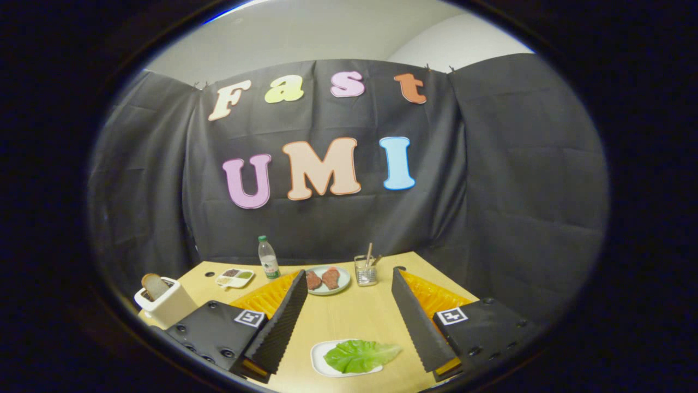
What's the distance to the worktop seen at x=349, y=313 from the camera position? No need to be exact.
The depth is 46 centimetres.

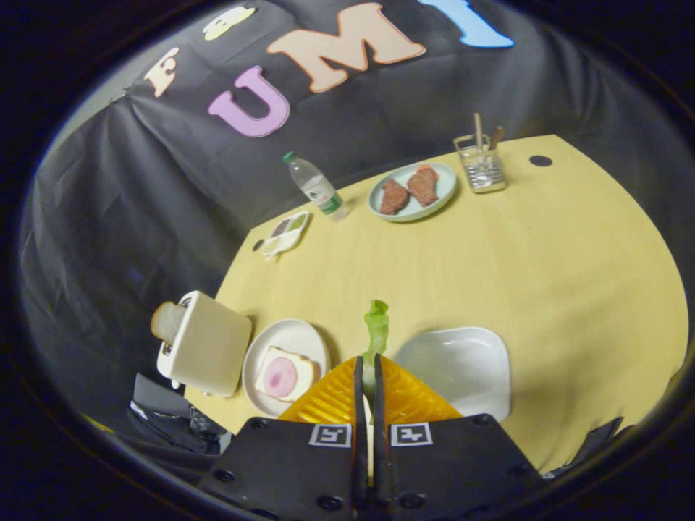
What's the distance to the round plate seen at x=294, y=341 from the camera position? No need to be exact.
The depth is 41 centimetres.

